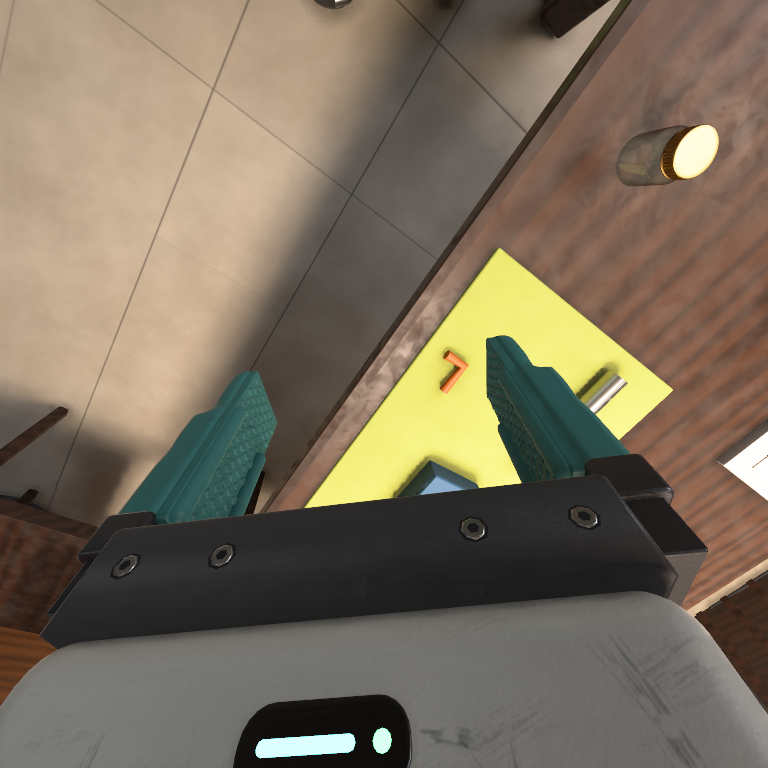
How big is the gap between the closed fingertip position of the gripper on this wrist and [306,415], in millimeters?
1378

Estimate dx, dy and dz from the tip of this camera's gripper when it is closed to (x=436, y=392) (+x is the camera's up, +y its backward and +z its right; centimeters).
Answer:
(-1.5, -43.7, 9.1)

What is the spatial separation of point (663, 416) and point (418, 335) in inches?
20.26

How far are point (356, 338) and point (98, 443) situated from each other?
3.761ft

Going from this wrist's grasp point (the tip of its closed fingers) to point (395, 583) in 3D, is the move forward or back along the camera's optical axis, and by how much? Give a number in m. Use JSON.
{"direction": "back", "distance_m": 0.101}

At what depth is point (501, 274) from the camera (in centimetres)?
51.1

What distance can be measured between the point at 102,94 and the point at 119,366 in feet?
2.72

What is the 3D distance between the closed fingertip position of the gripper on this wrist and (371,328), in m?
1.21

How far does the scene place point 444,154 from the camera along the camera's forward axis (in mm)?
1104

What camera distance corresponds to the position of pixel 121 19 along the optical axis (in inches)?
35.43

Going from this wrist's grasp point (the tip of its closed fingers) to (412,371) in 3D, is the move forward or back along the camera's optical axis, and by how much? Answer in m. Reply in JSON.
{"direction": "forward", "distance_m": 0.415}

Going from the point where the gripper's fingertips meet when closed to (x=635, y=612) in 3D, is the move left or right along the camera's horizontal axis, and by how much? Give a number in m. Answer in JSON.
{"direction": "right", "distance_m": 0.035}

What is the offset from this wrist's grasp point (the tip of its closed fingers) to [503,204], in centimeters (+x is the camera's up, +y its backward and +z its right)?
(24.1, -32.4, 16.5)

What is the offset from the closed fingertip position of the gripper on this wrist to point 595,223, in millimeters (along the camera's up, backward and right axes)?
(226, -347, 303)

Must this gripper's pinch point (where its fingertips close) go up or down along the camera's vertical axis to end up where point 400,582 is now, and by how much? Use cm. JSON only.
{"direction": "down", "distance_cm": 3.0}

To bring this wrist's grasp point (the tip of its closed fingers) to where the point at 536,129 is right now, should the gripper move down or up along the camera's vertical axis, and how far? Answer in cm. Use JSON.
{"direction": "up", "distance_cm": 33.1}

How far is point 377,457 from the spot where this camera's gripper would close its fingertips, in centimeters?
50.6

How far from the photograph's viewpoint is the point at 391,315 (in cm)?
132.5

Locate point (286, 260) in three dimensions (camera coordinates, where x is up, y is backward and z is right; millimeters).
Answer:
(418, -1201, -330)

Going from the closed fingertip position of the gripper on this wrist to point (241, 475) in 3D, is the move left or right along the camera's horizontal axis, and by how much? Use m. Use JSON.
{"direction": "left", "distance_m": 0.046}
